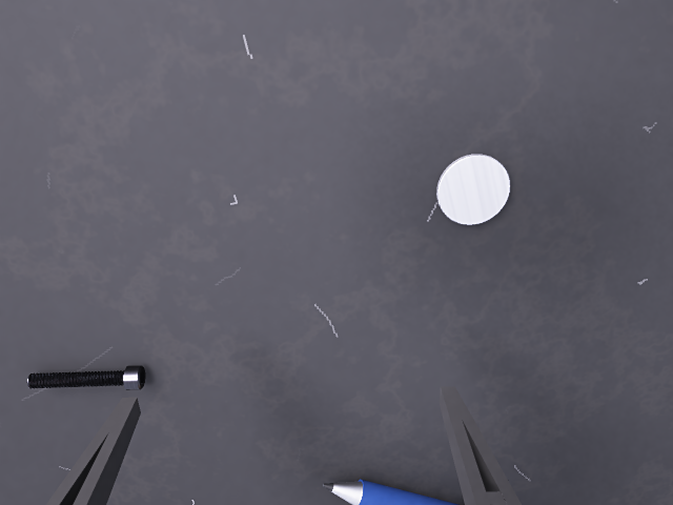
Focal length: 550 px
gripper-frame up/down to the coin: 26 millimeters up.
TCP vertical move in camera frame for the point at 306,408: Down.
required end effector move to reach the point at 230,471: 28 millimeters to the left, then 83 millimeters down, then 54 millimeters forward.
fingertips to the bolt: 90 millimeters.
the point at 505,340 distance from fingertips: 95 millimeters.
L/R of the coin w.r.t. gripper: Right.
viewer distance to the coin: 159 millimeters.
